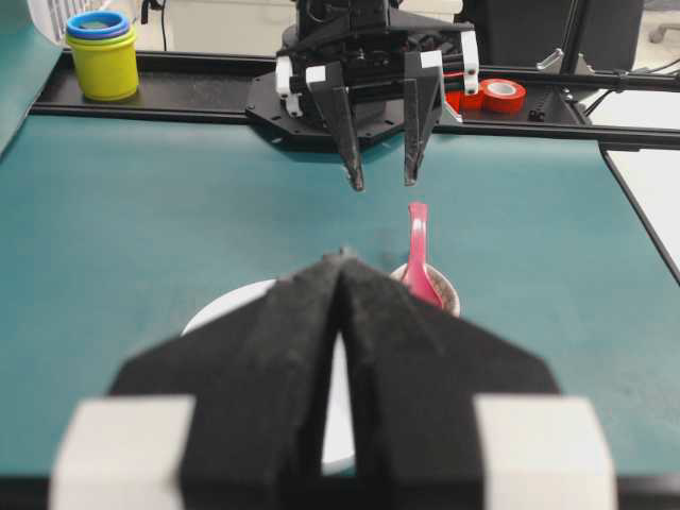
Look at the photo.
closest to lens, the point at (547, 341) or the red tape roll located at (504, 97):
The point at (547, 341).
